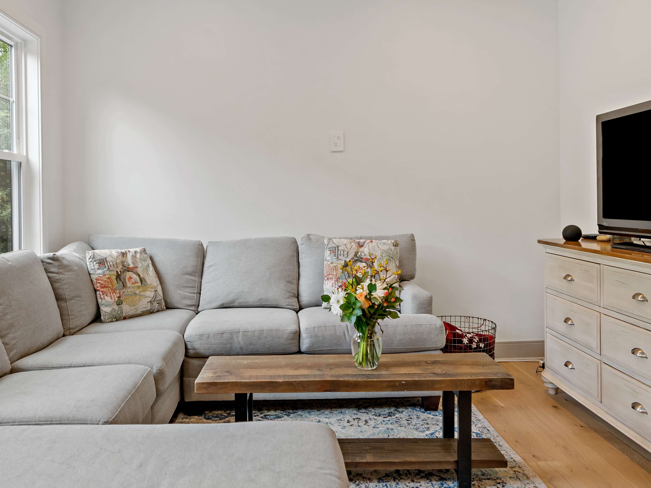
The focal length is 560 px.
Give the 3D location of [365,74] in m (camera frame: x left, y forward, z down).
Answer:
(-0.26, 3.70, -1.13)

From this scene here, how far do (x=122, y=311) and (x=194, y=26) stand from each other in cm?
192

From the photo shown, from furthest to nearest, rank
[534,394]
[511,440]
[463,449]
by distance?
[534,394] > [511,440] > [463,449]

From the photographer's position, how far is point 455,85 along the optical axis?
374 centimetres

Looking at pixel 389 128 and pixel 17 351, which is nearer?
pixel 17 351

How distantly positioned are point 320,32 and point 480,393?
8.01 feet

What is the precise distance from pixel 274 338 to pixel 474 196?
68.4 inches

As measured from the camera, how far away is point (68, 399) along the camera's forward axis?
1797 millimetres

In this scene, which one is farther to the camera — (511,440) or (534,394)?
(534,394)

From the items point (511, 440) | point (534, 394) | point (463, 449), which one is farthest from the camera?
point (534, 394)

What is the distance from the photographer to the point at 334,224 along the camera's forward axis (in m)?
3.76

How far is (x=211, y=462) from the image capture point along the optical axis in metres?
1.36

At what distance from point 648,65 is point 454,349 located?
177 centimetres

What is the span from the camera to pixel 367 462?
7.20ft

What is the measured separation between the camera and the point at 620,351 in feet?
8.13

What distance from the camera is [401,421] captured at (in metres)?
2.82

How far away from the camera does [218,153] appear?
367 cm

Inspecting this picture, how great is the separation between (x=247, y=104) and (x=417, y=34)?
1213 millimetres

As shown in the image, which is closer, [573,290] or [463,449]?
[463,449]

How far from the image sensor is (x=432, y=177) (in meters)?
3.77

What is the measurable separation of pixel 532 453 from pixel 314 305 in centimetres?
141

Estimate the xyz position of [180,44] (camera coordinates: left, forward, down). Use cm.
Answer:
(97, 361, -133)

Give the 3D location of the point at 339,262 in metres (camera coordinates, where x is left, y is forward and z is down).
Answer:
(-0.08, 3.38, 0.10)
